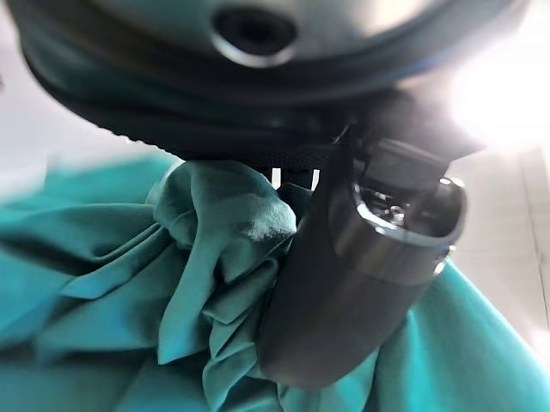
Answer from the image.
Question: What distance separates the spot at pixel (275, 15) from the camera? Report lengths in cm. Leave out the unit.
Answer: 3.8

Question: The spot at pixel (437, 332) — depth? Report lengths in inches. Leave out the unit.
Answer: 3.8

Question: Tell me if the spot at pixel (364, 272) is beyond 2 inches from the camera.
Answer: Yes.

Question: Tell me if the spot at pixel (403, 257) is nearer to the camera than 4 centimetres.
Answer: No.

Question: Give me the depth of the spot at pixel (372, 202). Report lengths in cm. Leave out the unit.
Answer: 6.3

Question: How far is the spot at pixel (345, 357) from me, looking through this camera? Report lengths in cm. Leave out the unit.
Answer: 7.9

